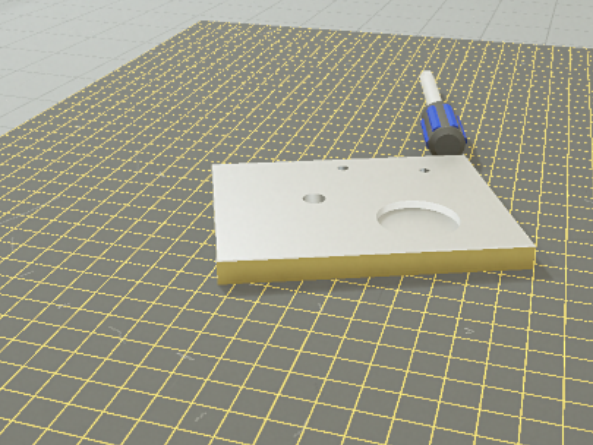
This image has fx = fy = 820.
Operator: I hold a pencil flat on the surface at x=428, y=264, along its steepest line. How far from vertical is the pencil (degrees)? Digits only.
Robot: 0
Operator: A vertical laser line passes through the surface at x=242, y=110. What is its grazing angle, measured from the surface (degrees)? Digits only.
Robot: 90
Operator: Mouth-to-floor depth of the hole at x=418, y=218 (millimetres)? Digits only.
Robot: 4
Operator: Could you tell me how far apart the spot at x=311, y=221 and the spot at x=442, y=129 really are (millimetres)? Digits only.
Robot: 121
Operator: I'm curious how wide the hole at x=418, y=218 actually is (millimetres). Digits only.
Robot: 38
